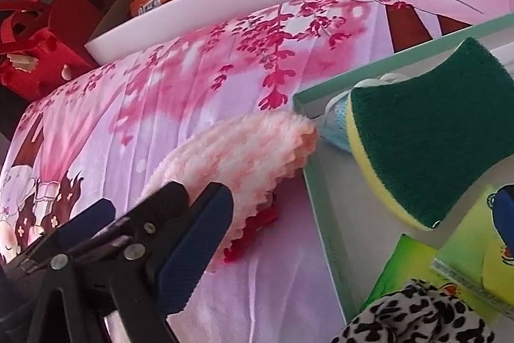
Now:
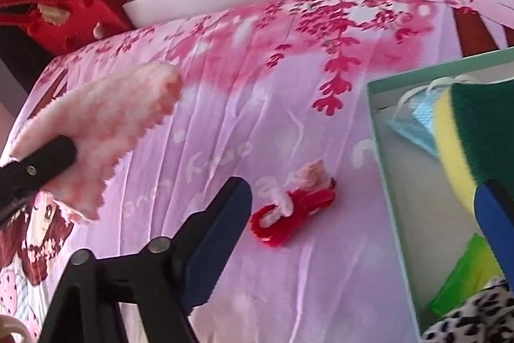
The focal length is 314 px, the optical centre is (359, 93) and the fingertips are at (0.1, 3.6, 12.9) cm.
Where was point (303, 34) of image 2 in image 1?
[243, 52]
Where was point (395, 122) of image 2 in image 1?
[324, 130]
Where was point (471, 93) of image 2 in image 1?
[374, 95]
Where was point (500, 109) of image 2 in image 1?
[413, 107]
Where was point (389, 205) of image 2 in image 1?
[315, 216]
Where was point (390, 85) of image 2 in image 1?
[319, 93]
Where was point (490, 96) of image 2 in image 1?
[399, 94]
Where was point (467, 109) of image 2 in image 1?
[367, 113]
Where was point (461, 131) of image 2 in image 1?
[363, 136]
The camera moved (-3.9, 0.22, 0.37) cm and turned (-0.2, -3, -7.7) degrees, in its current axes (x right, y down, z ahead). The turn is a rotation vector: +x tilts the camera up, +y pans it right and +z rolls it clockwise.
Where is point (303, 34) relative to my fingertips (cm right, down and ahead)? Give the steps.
Match in image 1: (243, 52)
Lens distortion: too large to triangulate
Estimated depth ≈ 30.0 cm
Right of the camera ≈ -5.5 cm
Down from the camera ≈ -5.8 cm
From the fingertips = (right, down, depth) − fingertips = (-5.5, -5.8, 30.0) − (0.1, 3.6, 12.9) = (-5.6, -9.4, 17.1) cm
Between the fingers? no
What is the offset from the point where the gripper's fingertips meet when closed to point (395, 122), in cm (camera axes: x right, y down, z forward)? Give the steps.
Match in image 1: (324, 130)
Lens distortion: small
Corrected for the turn = (324, 130) rotated by (0.2, 3, 7.7) degrees = (336, 125)
Shift in x = 336 − 395 = -59 px
Pixels from centre = 336 − 359 = -23 px
Depth = (focal length × move right − pixels from centre × move ahead) / shift = (314 × (-3.9) − (-23) × 0.37) / (-59) = (-1224.6 − (-8.51)) / (-59) = -1216.09 / (-59) = 20.6 cm
Right of the camera = (x − centre x) × depth / focal length = (395 − 359) × 20.6 / 314 = 2.4 cm
Down from the camera = (y − centre y) × depth / focal length = (122 − 93) × 20.6 / 314 = 1.9 cm
From the fingertips = (right, down, depth) − fingertips = (2.4, 1.9, 20.6) − (0.1, 3.6, 12.9) = (2.3, -1.7, 7.7) cm
Between the fingers? no
